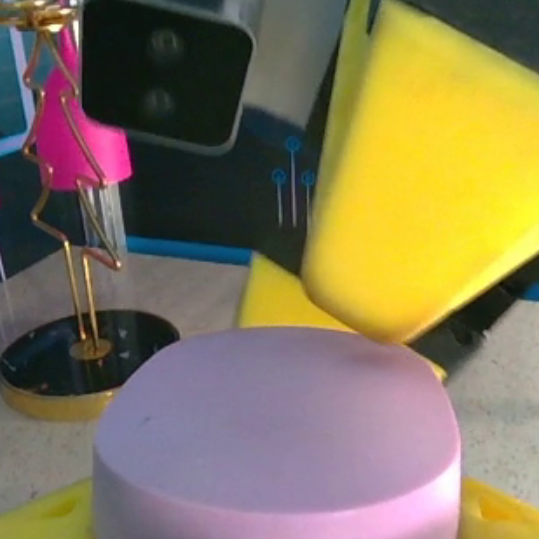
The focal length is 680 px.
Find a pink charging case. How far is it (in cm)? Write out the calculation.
Position in the image: (276, 466)
Edge pixels: (93, 511), (457, 511)
Size in the image = 457 − 93 = 364 px
Actual size ≈ 3.5 cm
Distance = focal length × actual size / size in the image = 680 × 3.5 / 364 = 6.5 cm
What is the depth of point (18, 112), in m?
0.781
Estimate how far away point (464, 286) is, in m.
0.082
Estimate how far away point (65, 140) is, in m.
0.582
